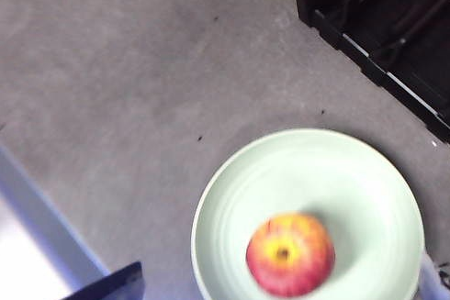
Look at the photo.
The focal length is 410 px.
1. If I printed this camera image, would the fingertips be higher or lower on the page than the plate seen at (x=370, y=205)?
lower
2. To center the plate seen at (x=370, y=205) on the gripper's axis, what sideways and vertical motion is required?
0.077 m to the right / 0.071 m down
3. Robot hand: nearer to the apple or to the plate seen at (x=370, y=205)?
the apple
